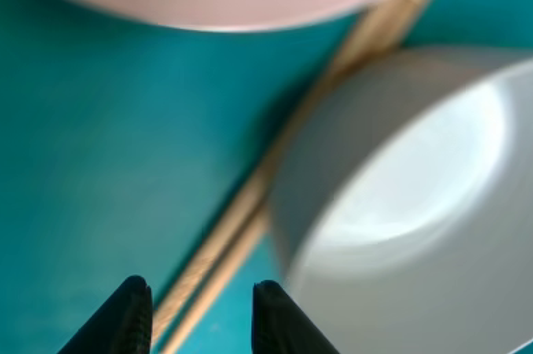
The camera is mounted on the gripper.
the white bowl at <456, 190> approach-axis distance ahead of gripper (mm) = 79
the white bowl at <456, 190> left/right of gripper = right
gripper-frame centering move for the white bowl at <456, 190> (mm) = right 101, down 22
